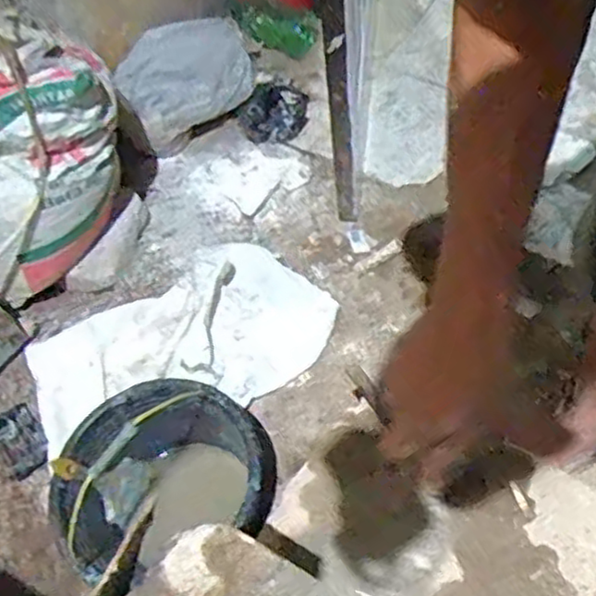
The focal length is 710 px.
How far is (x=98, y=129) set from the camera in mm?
1134

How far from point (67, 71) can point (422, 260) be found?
2.154 feet

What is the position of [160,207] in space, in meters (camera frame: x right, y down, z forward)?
(-0.267, -0.175, 1.426)

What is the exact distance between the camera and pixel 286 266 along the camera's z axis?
1.358 meters

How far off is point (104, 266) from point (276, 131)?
1.483ft

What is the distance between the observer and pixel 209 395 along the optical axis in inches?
39.87

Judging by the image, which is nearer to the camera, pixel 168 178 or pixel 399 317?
pixel 399 317

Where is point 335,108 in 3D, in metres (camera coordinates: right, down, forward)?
(0.063, -0.306, 1.184)

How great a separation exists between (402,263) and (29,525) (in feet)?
2.528

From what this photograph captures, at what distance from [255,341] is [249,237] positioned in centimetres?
25.1

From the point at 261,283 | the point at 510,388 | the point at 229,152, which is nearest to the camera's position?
the point at 510,388

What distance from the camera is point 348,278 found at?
1.309m

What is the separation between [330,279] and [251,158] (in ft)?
1.098

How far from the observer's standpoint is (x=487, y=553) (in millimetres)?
759

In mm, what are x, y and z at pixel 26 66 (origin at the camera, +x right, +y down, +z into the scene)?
(-387, -328, 1070)

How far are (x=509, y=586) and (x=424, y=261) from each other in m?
0.678

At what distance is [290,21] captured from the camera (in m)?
1.616

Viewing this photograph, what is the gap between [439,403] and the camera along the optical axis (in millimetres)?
1170

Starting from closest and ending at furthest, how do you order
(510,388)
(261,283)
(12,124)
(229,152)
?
(12,124) → (510,388) → (261,283) → (229,152)

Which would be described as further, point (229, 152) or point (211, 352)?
point (229, 152)

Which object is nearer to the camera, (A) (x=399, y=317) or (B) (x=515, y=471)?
(B) (x=515, y=471)

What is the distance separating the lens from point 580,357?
1.161 meters

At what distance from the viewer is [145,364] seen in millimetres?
1223
